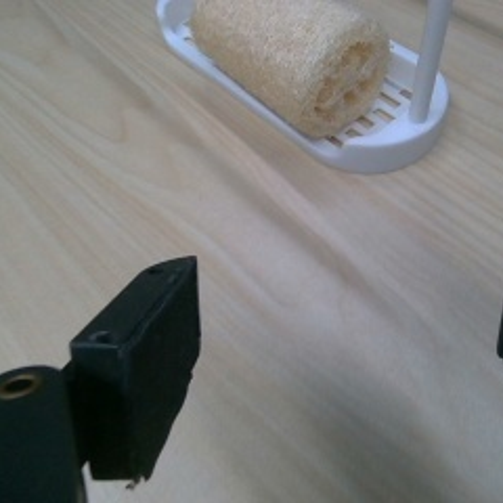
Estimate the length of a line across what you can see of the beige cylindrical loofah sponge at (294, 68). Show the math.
Physical size: about 7.0 cm
Edge pixels: (221, 68), (386, 68)
Size in the image = 386 - 221 = 165 px
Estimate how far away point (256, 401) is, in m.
0.144
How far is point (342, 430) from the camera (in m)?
0.138
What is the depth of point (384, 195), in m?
0.183
